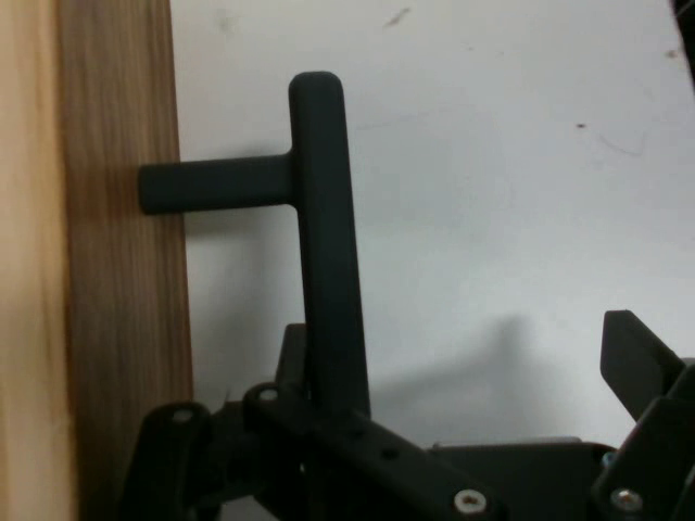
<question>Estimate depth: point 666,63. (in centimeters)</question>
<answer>24.6</answer>
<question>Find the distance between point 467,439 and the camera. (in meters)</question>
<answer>0.227</answer>
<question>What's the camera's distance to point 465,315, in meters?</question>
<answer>0.233</answer>
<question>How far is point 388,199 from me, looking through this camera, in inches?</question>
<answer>9.3</answer>
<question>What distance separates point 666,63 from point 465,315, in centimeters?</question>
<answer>12.1</answer>
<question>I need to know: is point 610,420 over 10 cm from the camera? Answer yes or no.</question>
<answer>yes</answer>
